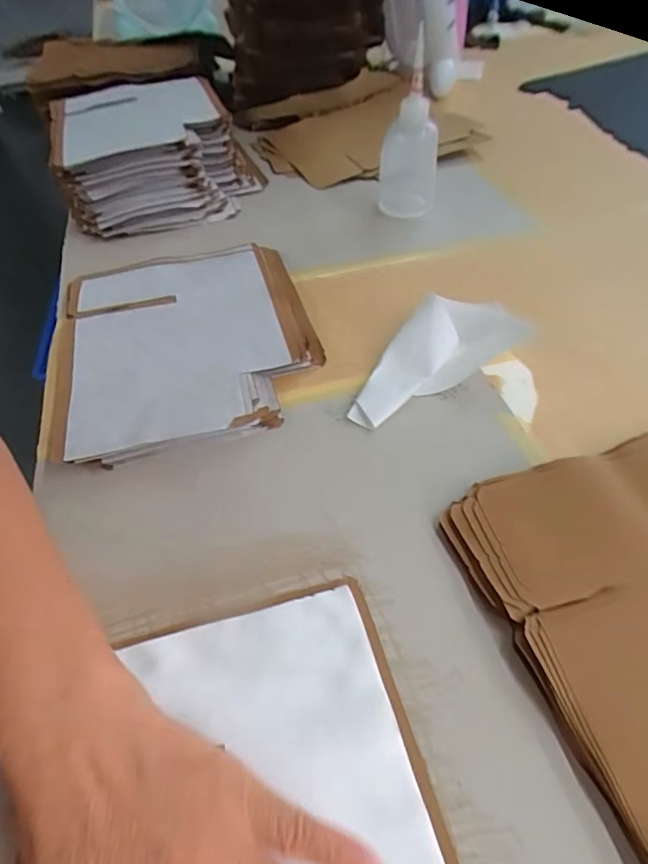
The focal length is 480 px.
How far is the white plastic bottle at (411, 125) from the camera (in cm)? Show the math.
Edge pixels: (420, 23), (410, 217)
Real span: about 22.9 cm
Span in pixels = sqrt((420 - 410)^2 + (217 - 23)^2) = 194 px
Distance = focal length * real span / span in pixels = 480 * 22.9 / 194 = 56.7 cm
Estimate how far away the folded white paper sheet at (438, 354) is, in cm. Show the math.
Edge pixels: (347, 416), (507, 309)
Real span: about 16.5 cm
Span in pixels = sqrt((507 - 347)^2 + (416 - 309)^2) = 192 px
Distance = focal length * real span / span in pixels = 480 * 16.5 / 192 = 41.2 cm
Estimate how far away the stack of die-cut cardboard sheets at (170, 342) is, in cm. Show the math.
Edge pixels: (52, 415), (325, 352)
Real span: about 25.6 cm
Span in pixels = sqrt((325 - 52)^2 + (415 - 352)^2) = 280 px
Distance = focal length * real span / span in pixels = 480 * 25.6 / 280 = 43.9 cm
